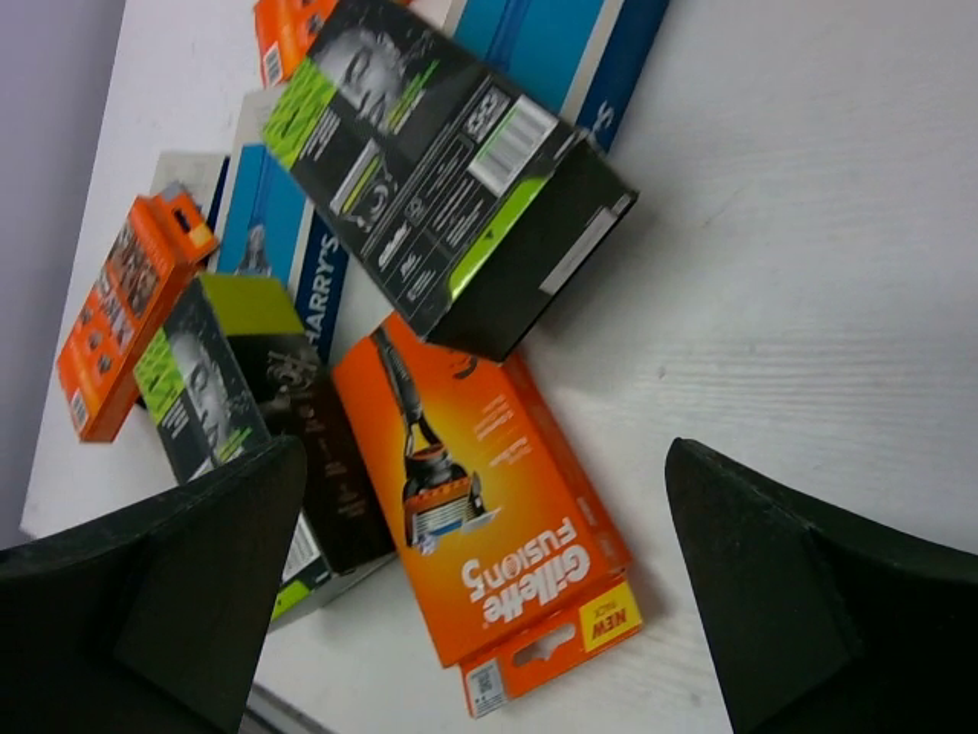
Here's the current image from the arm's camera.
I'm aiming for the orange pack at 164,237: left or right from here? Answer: For the orange pack at 164,237, it's left.
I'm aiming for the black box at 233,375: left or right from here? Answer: For the black box at 233,375, it's left.
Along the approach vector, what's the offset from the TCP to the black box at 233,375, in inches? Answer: It's 4.5 in.
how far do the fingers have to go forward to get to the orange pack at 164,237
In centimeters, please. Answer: It's 27.3 cm.
